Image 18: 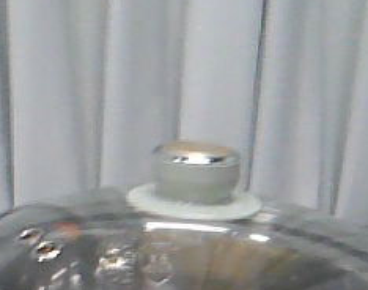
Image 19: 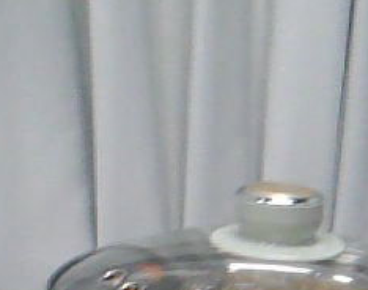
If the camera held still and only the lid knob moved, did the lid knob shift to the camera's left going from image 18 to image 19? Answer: No
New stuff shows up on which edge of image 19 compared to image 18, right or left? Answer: Left
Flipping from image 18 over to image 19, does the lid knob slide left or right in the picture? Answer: Right
